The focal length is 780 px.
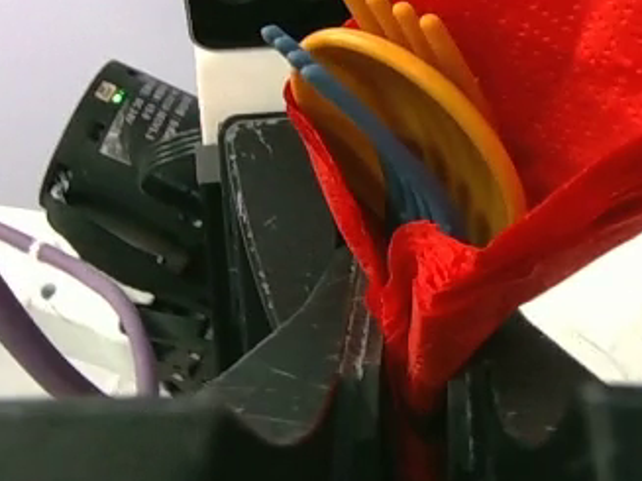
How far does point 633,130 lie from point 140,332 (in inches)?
10.31

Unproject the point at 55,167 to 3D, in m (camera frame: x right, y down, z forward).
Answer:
(-0.083, -0.023, 0.253)

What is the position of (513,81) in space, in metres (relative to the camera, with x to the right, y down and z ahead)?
(0.024, -0.020, 0.095)

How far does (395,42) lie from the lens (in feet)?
0.322

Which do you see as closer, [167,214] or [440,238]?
[440,238]

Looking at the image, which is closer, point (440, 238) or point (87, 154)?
point (440, 238)

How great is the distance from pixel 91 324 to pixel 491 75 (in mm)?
266

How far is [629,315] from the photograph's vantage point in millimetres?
472

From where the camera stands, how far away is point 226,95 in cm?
19.5

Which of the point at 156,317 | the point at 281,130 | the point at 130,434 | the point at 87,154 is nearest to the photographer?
the point at 130,434

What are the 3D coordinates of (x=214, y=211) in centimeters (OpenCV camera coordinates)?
(-2.5, -0.8, 19.3)

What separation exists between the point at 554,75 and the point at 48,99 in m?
0.688

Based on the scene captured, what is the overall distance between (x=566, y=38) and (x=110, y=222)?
7.84 inches

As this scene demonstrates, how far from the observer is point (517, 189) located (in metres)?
0.090

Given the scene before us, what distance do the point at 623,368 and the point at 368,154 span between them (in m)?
0.405

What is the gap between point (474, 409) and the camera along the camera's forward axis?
79 millimetres

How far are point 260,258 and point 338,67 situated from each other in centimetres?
7.3

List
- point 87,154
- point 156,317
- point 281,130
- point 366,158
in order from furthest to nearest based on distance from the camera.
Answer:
point 156,317, point 87,154, point 281,130, point 366,158

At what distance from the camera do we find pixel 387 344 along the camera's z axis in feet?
0.308

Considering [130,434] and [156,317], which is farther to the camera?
[156,317]

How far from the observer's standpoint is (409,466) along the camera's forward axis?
91 millimetres

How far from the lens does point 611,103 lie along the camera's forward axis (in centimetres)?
8.6

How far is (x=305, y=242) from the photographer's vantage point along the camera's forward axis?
0.552 feet
